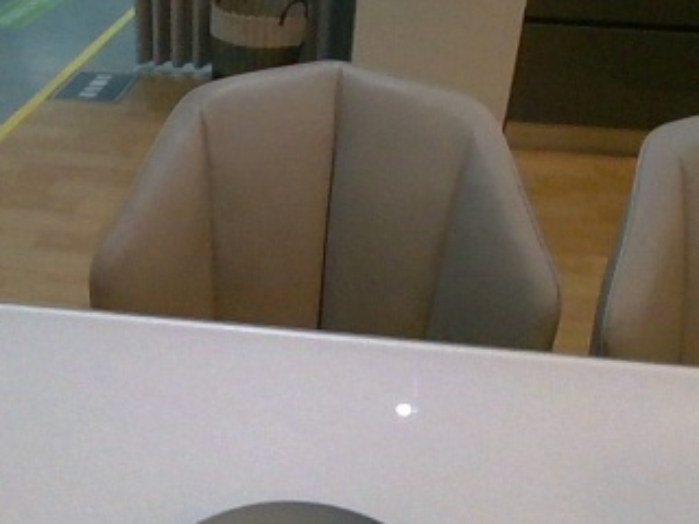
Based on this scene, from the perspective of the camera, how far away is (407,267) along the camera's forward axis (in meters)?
0.948

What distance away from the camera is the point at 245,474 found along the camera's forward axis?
62.3 cm

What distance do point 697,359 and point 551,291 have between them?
19.0cm

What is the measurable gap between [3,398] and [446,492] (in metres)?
0.362

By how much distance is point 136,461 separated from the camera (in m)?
0.628

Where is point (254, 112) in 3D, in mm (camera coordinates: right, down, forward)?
(-101, -156, 918)

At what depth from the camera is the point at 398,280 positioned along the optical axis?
3.129 feet

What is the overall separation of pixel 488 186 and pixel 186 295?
1.094 ft

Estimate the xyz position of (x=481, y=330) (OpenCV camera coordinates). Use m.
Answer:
(0.134, 0.072, 0.913)

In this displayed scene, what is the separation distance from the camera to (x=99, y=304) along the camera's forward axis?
2.861 feet

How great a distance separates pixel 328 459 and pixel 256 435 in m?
0.062

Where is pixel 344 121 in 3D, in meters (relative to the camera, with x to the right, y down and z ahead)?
(-0.007, -0.148, 0.934)

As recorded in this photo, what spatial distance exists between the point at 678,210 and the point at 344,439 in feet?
1.472

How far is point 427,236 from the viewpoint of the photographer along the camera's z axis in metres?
0.935

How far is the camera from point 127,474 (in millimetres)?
614

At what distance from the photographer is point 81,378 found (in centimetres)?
72.2

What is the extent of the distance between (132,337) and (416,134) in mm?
360

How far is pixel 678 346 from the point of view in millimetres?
926
